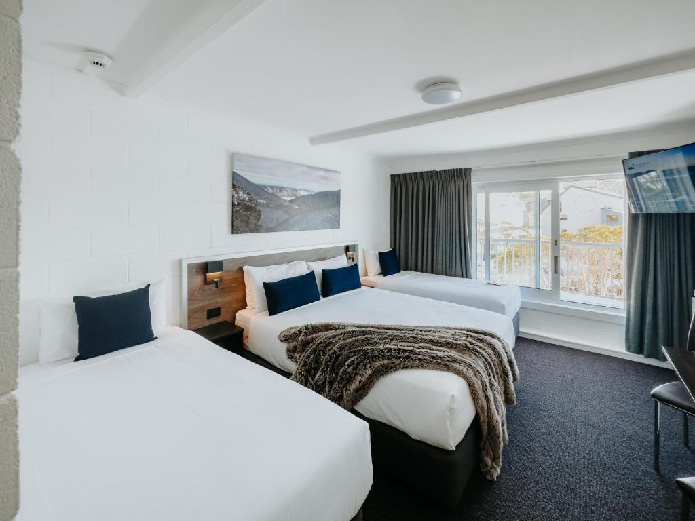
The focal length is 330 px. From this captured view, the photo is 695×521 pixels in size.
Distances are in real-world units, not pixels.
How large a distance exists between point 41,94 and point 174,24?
110 cm

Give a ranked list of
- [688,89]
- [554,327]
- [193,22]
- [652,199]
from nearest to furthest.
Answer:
1. [193,22]
2. [688,89]
3. [652,199]
4. [554,327]

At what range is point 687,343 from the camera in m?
2.23

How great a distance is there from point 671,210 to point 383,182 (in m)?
3.33

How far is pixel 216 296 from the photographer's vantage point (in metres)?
3.03

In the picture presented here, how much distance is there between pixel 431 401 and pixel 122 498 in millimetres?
1328

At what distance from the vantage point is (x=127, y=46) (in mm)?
1860

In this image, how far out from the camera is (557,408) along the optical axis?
263 cm

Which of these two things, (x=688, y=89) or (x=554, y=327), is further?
(x=554, y=327)

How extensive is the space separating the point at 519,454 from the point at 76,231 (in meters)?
3.26

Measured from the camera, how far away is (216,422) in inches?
56.9

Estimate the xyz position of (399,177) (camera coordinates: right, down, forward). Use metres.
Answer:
(0.82, -1.31, 5.19)

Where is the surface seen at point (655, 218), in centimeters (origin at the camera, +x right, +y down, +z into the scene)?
(314, -42, 336)

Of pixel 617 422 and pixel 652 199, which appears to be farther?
pixel 652 199

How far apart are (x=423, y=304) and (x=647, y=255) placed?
2.44 metres

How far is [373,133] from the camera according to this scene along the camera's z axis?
10.9ft

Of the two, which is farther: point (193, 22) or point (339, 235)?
point (339, 235)

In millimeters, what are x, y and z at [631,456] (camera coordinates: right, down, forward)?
(1806, 1249, 2096)

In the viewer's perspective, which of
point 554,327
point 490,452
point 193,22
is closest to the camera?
point 193,22

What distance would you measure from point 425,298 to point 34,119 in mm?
3511

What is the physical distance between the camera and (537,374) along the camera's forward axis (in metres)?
3.25

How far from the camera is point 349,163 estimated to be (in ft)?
14.6

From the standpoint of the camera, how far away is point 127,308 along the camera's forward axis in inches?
86.4
